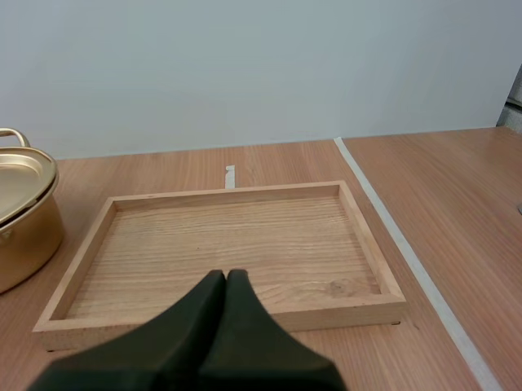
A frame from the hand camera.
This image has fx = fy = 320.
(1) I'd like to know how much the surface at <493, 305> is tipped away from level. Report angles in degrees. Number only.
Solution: 0
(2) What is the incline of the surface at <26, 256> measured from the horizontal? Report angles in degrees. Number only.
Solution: 79
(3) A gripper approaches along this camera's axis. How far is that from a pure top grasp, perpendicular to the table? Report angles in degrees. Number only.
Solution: 55
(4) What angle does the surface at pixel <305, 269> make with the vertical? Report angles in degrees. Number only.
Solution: 90
